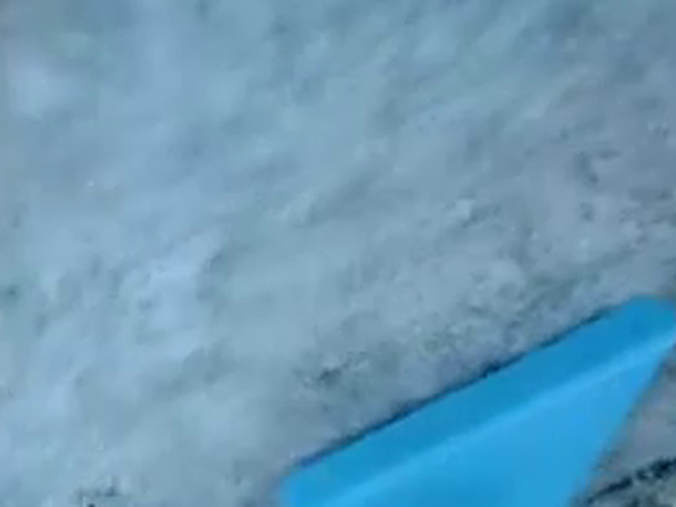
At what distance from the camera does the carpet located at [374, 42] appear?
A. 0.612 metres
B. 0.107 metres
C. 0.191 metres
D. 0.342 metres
B
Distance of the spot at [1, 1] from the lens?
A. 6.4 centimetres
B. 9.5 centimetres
B
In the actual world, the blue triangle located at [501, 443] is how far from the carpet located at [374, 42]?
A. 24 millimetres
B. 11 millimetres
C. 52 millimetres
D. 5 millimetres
C
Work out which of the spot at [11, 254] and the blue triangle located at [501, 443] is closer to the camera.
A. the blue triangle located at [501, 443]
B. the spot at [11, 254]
B
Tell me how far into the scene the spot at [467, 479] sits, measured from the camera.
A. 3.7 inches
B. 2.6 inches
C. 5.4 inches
C
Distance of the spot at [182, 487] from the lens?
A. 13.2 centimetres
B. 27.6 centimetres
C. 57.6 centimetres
A
